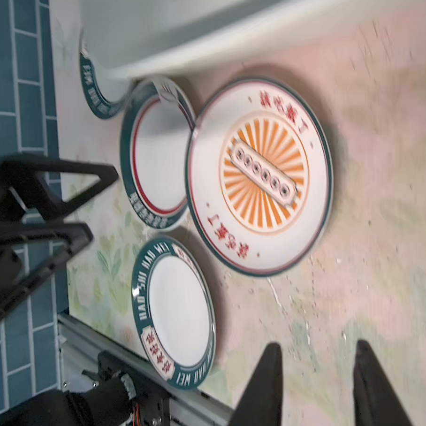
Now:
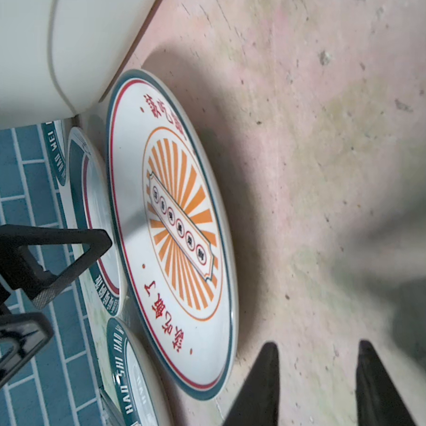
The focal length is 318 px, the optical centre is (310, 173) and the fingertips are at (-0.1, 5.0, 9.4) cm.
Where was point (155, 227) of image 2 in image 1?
[229, 175]
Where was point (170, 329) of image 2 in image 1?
[233, 244]
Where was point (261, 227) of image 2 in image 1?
[357, 181]
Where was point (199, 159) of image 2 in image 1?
[322, 137]
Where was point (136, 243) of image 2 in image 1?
[204, 187]
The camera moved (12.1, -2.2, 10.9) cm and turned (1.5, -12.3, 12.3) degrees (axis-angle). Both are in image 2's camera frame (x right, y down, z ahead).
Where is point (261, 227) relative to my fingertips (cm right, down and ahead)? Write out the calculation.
In image 1: (357, 181)
Lens distortion: small
With the camera's turn undone = (357, 181) rotated by (-1.5, 12.3, -12.3) degrees = (431, 172)
Shift in x = 431 - 261 = 170 px
Pixels from centre = 431 - 310 = 121 px
Depth = (focal length * move right - pixels from centre * move ahead) / shift = (318 * 12.1 - 121 * 10.9) / 170 = (3847.8 - 1318.9) / 170 = 2528.9 / 170 = 14.9 cm
Right of the camera ~ -2.3 cm
Down from the camera ~ 2.3 cm
Offset = (right, down, depth) - fingertips = (-2.3, 2.3, 14.9) - (-0.1, 5.0, 9.4) = (-2.2, -2.7, 5.5) cm
Would closing now pinch that exact spot? no
